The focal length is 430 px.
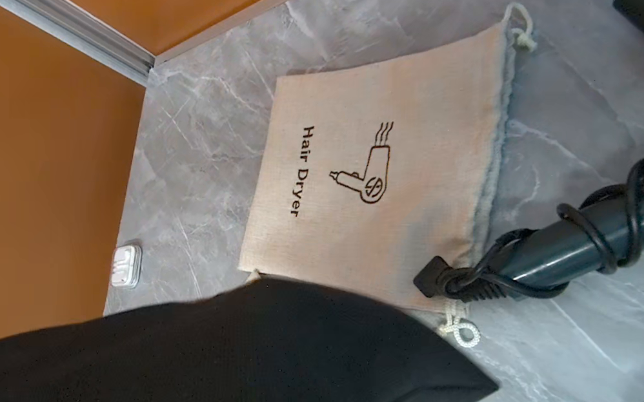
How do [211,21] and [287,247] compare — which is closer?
[287,247]

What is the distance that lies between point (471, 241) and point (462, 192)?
38 millimetres

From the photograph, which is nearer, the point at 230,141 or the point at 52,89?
the point at 230,141

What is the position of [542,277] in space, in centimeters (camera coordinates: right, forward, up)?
(12.9, 29.9, -4.6)

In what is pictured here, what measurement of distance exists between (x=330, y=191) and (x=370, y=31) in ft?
0.515

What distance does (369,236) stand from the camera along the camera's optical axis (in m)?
0.406

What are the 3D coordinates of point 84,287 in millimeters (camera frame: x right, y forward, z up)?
(-398, 655, -133)

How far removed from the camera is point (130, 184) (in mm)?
671

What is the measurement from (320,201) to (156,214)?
0.949ft

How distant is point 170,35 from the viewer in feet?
2.353

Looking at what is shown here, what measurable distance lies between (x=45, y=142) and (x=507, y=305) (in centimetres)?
65.0

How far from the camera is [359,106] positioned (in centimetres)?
44.8

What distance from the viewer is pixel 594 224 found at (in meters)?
0.287

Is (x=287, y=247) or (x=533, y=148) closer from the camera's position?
(x=533, y=148)

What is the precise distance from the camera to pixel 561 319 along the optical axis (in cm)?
31.9

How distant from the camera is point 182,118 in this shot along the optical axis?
2.068 ft

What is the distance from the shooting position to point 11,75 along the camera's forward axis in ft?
1.929

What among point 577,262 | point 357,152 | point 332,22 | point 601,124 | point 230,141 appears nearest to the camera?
point 577,262

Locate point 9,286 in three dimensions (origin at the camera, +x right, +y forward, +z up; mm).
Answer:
(-469, 560, -117)

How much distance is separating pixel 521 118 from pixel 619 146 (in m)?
0.062

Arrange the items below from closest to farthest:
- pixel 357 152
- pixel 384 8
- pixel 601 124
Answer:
pixel 601 124, pixel 357 152, pixel 384 8

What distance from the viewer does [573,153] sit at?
1.134 ft

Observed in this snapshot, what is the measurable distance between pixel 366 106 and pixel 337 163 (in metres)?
0.055
